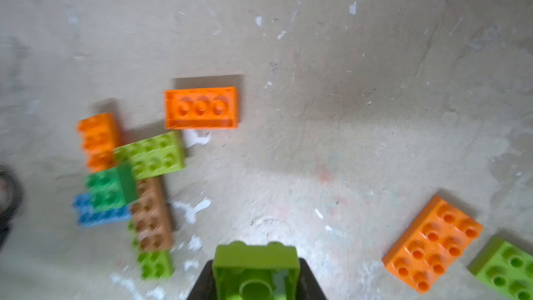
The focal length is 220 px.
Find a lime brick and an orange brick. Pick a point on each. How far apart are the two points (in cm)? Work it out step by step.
Lime brick: pixel (155, 156), depth ≈ 19.7 cm
Orange brick: pixel (444, 231), depth ≈ 15.9 cm
Difference in the image plane ≈ 23.1 cm
Depth difference = 19.7 - 15.9 = 3.8 cm
Straight-line distance = √(difference in the image plane² + depth difference²) = √(23.1² + 3.8²) = 23.4 cm
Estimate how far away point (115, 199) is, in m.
0.185
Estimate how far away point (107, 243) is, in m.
0.246
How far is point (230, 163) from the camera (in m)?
0.202
